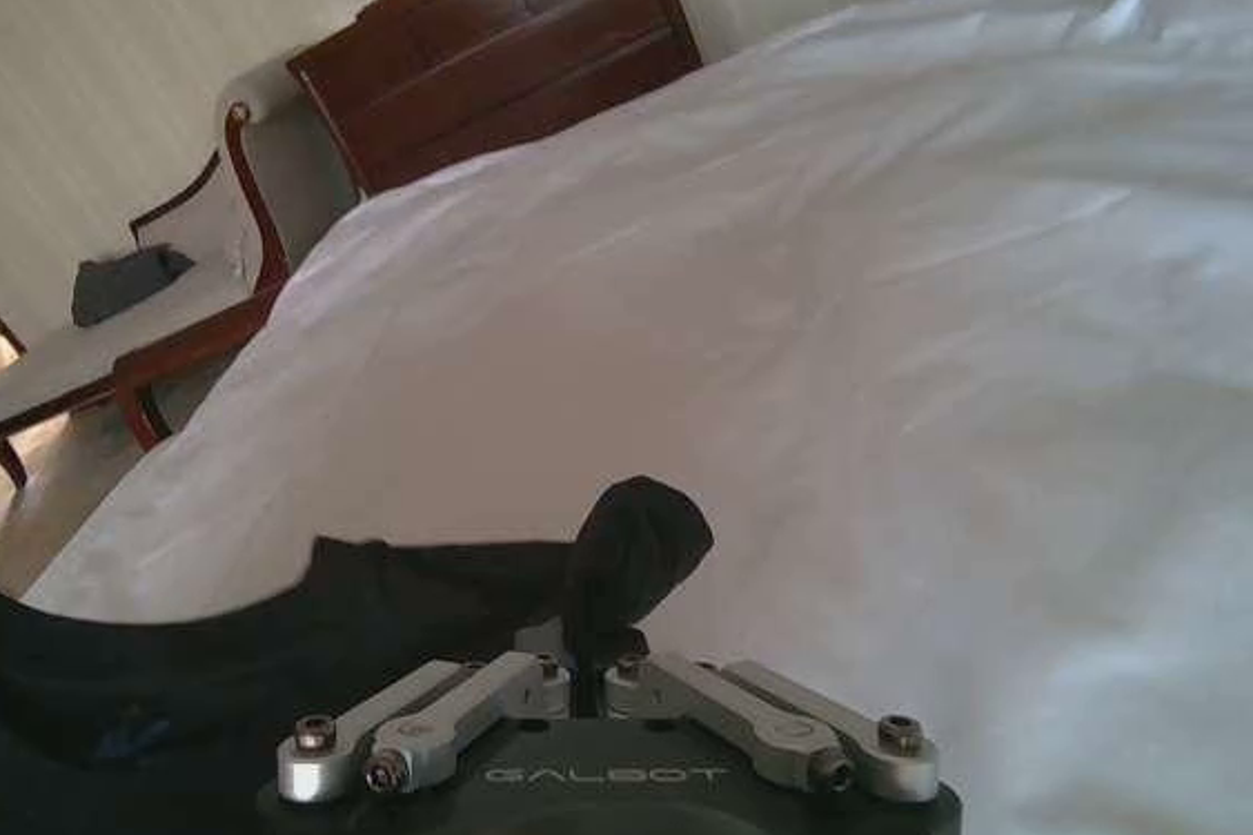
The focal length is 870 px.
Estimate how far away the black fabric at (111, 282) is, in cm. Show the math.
Physical size: about 45.0 cm
Endpoints: (72, 302), (175, 250)
Apparent size = sqrt((175 - 72)^2 + (302 - 250)^2) = 115 px
Depth = focal length * physical size / apparent size = 870 * 45.0 / 115 = 340.4 cm
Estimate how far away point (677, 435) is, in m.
0.480
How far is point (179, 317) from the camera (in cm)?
291.8
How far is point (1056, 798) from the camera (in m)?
0.253
